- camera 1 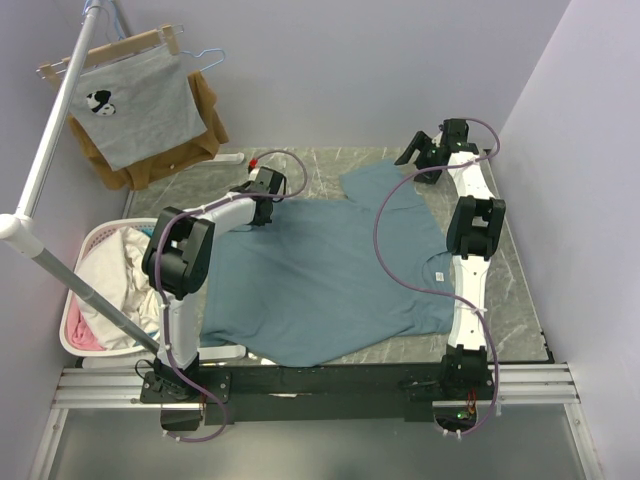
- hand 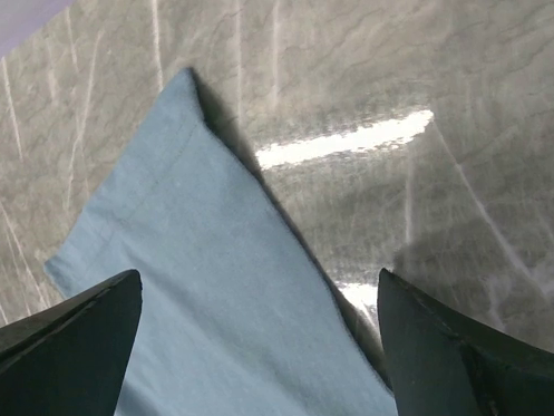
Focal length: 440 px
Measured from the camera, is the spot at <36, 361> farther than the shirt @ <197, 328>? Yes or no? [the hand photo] no
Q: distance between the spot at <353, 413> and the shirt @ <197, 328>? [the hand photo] 89 millimeters
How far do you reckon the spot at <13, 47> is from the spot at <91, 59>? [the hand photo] 76 millimeters
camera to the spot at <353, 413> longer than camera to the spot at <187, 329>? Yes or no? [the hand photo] no
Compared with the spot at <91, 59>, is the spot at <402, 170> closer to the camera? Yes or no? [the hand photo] yes
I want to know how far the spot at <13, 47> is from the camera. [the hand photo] 253 millimeters
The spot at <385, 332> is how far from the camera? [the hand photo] 134 millimeters
